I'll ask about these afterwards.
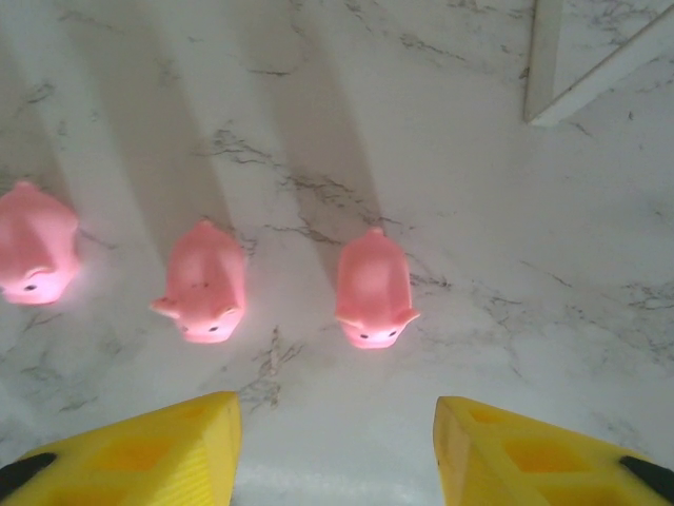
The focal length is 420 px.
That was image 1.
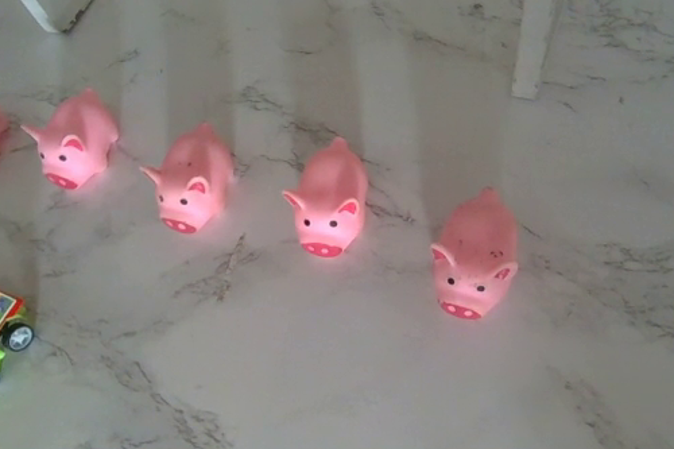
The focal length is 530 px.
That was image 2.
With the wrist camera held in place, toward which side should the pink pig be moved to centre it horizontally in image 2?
left
